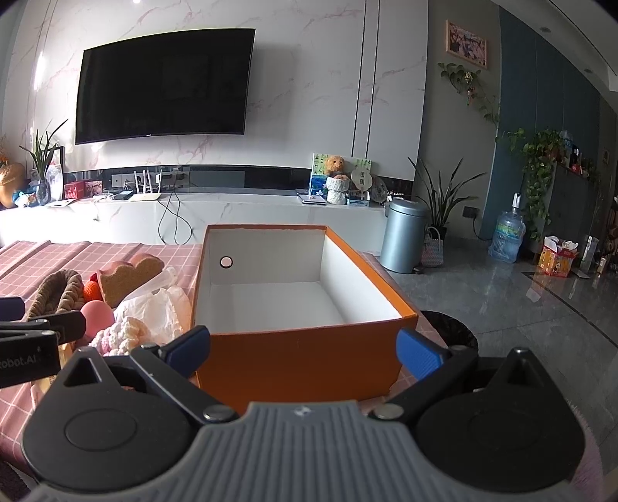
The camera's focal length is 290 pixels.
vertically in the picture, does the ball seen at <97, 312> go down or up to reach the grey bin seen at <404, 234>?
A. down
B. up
B
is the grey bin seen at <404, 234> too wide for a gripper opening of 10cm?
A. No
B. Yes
B
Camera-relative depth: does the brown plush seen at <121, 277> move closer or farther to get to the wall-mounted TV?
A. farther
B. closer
A
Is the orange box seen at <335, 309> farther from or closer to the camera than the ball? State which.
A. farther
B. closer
A
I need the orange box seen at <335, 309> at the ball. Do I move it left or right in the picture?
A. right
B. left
B
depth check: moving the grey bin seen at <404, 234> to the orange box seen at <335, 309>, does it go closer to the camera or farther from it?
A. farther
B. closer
B
